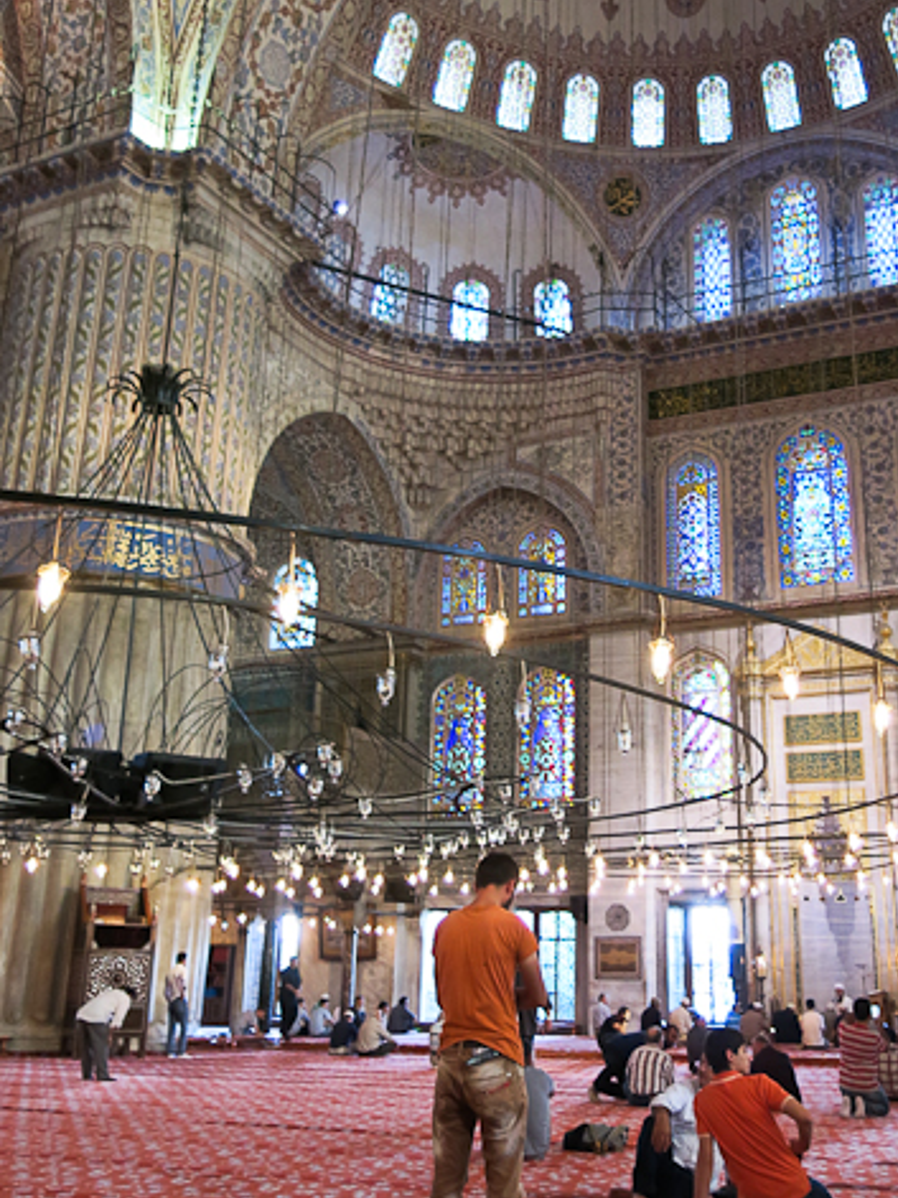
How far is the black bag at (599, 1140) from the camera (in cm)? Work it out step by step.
Opposite edges: (563, 1136), (627, 1141)
True size ≈ 31.9 cm
Apparent size = √((627 - 563)² + (1141 - 1136)²) = 64 px
Focal length ≈ 1340 px
Depth = focal length · true size / apparent size = 1340 · 31.9 / 64 = 667.9 cm
